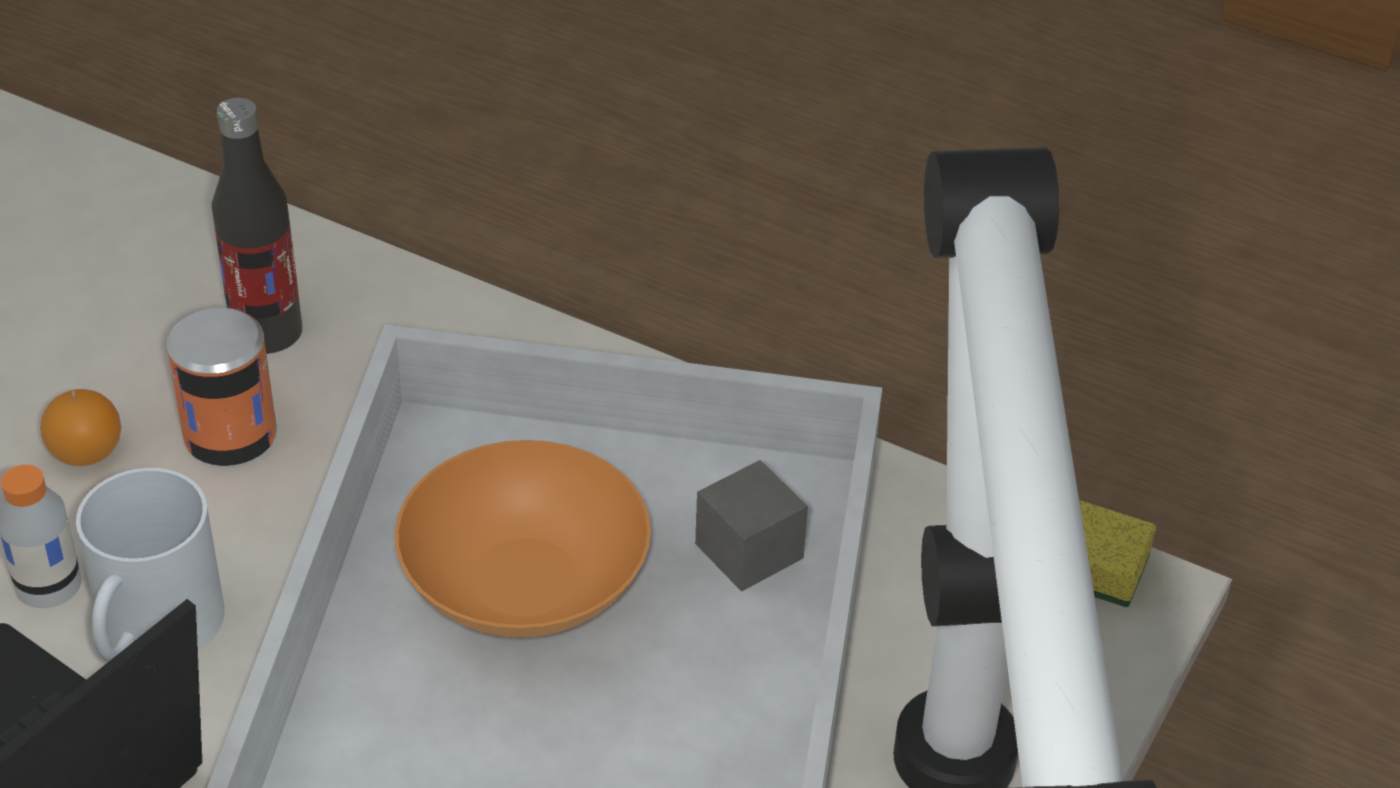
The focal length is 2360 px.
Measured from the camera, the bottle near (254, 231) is 1.88 metres away.
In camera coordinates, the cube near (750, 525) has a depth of 1.76 metres.
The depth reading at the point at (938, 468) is 1.89 metres.
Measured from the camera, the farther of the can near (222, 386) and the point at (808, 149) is the point at (808, 149).
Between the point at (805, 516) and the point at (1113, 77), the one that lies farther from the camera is the point at (1113, 77).
